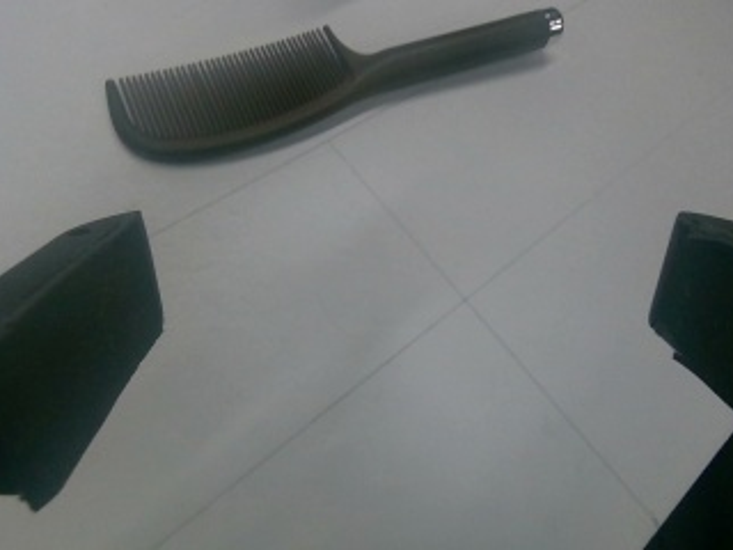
Tell me the distance from the camera to the comb at pixel (278, 88). In meters, please. Just the number. 0.222
camera to the point at (537, 152) distance pls
In meters, please. Just the number. 0.237
Estimate the real-world distance between the comb at pixel (278, 88) and the point at (537, 152). In meters, please. Just the number. 0.125
how far is the point at (640, 294) from the point at (383, 491) in real life
In meters, please. Just the number. 0.140
What's the distance to the point at (383, 491) from the camera position in meters? Just the number. 0.169
What distance is the point at (369, 140) from the camera at in meters? Just the number. 0.225
